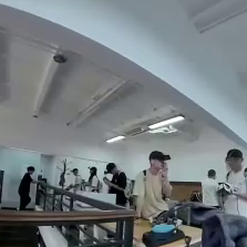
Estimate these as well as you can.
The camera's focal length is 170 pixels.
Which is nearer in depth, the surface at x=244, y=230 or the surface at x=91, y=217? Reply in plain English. That would be the surface at x=244, y=230.
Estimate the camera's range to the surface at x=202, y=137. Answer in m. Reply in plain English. 4.69 m.
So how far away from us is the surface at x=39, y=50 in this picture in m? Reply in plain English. That's 3.39 m.
